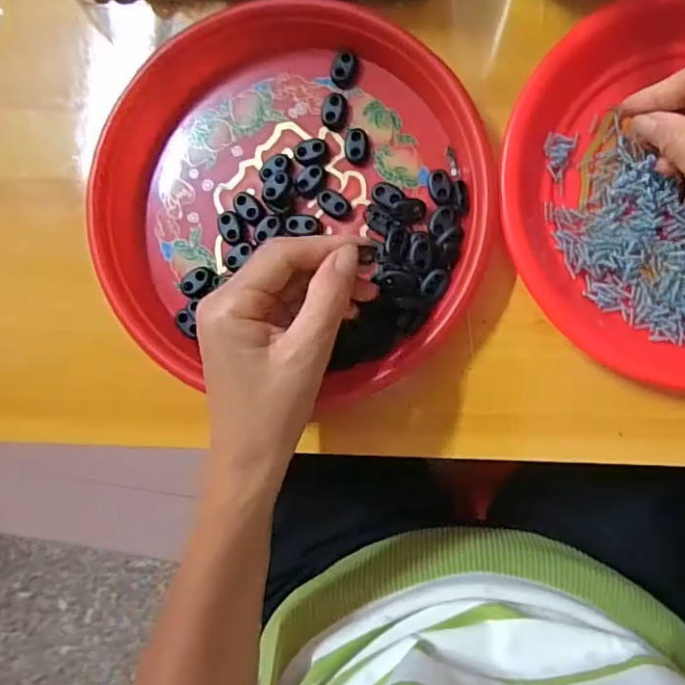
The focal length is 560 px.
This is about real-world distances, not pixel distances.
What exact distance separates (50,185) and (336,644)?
0.397 meters

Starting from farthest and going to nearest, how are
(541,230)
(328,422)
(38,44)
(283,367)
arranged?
(38,44) > (328,422) > (541,230) > (283,367)

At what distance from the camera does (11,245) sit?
43.7cm

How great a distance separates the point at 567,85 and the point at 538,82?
0.021 metres

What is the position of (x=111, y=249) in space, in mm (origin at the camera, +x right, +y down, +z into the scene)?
(-140, -59, 367)

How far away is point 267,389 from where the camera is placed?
26.4 cm

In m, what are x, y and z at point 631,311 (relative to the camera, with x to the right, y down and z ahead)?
(0.175, -0.019, 0.321)

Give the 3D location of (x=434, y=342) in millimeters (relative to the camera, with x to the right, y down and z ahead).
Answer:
(54, -1, 319)

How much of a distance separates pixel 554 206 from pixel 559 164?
0.026 meters

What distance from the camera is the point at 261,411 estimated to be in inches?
10.39

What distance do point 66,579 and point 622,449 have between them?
3.015 feet

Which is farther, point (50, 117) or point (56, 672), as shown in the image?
point (56, 672)

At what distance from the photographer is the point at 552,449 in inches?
13.42

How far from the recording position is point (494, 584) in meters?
0.349

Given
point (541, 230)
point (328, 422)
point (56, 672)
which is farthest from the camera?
point (56, 672)

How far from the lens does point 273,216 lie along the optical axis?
0.361m

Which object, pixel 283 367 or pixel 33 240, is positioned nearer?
pixel 283 367

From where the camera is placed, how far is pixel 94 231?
0.362 meters

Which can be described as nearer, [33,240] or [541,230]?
[541,230]

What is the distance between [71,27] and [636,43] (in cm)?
41.7

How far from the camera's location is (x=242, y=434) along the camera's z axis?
0.267 meters

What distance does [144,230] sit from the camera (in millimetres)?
383

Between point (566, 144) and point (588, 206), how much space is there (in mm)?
40
